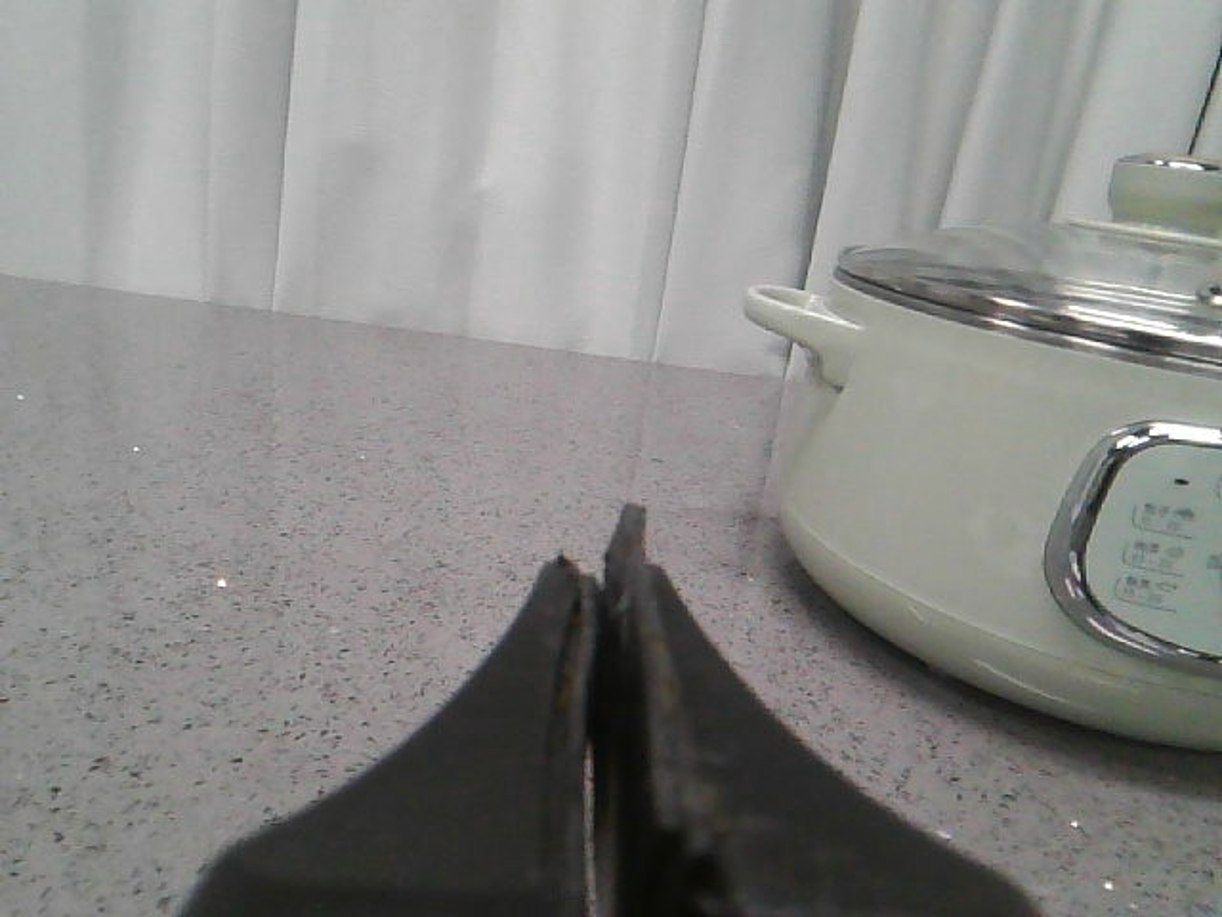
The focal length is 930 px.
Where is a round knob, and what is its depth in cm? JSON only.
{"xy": [1169, 191], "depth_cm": 34.8}
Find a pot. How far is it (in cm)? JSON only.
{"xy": [1003, 467], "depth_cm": 29.8}
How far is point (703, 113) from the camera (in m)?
0.73
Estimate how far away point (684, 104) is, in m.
0.73
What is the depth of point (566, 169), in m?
0.75
